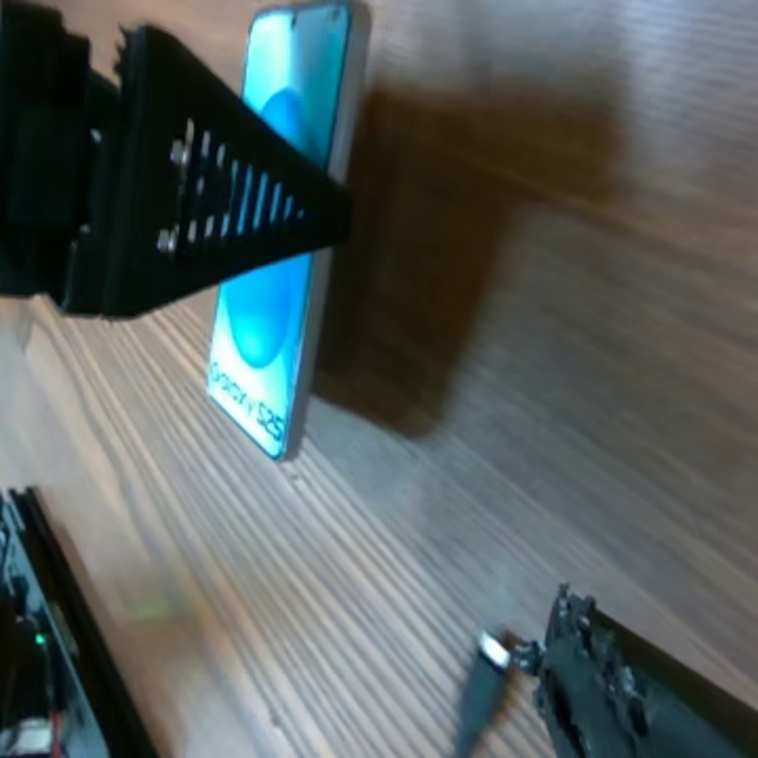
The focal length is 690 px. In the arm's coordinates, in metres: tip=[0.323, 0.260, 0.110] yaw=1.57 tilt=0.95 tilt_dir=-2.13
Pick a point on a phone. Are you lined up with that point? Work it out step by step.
Phone: pixel (308, 38)
Spot straight below the gripper: (649, 519)
Offset right in the image ≈ -0.077 m
Offset up in the image ≈ 0.138 m
Image right, in the arm's axes = (cos(yaw), sin(yaw)) = (cos(1.57), sin(1.57)) = (0.001, 1.000)
Image up, in the arm's axes = (-sin(yaw), cos(yaw)) = (-1.000, 0.001)
Move = offset right · image right + offset up · image up = -0.077 · (0.001, 1.000) + 0.138 · (-1.000, 0.001) = (-0.138, -0.077) m
Goal = tip + move = (0.323, 0.260) + (-0.138, -0.077) = (0.185, 0.183) m
Length of the move = √((-0.138)² + (-0.077)²) = 0.158 m
Lined up (within 0.02 m)? 0.158 ≥ 0.02, so no
